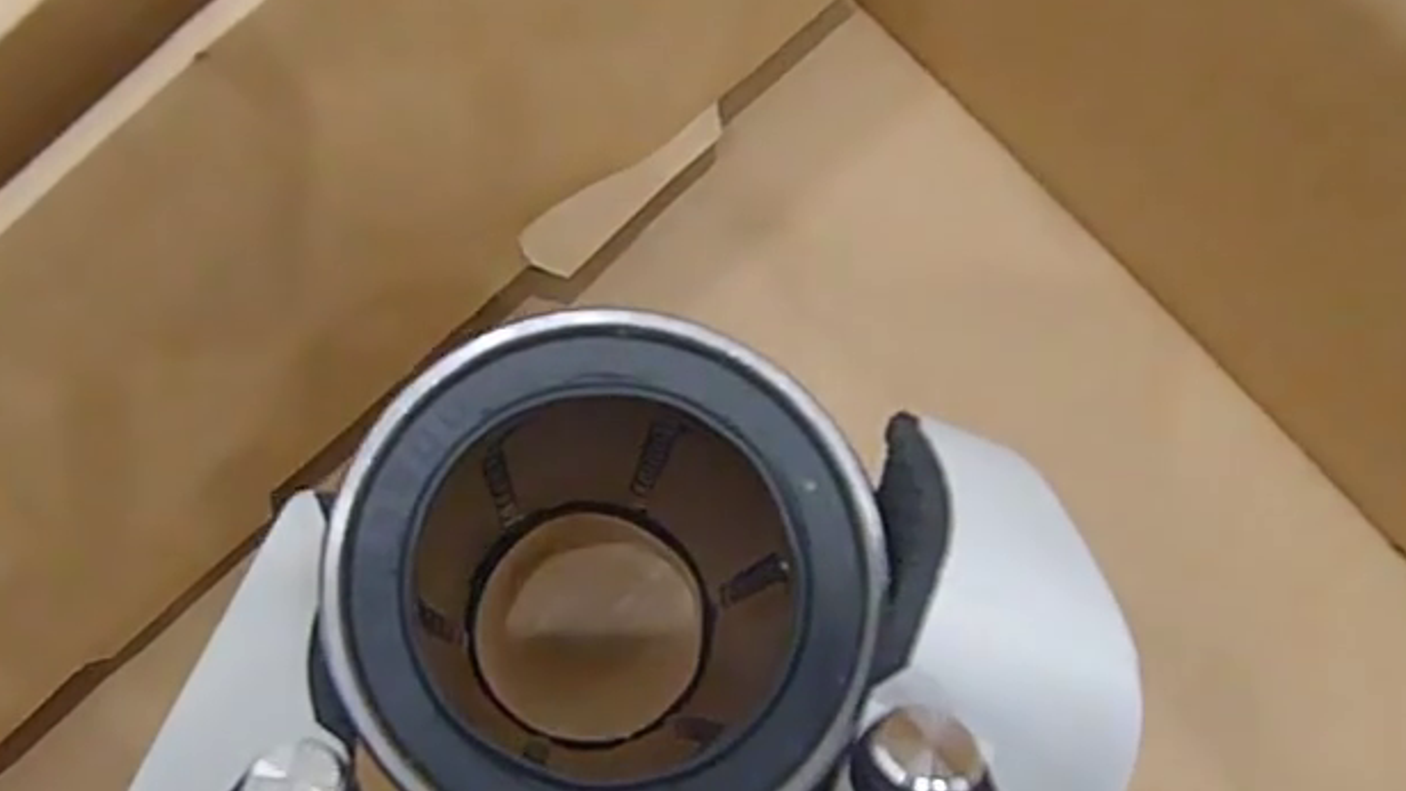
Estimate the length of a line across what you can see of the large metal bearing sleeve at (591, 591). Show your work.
Real span ≈ 5.2 cm
Opposite edges: (326, 553), (876, 632)
Span in pixels = √((876 − 326)² + (632 − 553)²) = 556 px
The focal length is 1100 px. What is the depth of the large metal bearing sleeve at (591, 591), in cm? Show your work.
Depth = focal length × real span / span in pixels = 1100 × 5.2 / 556 = 10.3 cm
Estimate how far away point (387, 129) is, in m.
0.137
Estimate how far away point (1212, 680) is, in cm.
16.6
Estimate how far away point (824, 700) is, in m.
0.100
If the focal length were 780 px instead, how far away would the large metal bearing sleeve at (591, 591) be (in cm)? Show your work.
Depth = focal length × real span / span in pixels = 780 × 5.2 / 556 = 7.3 cm
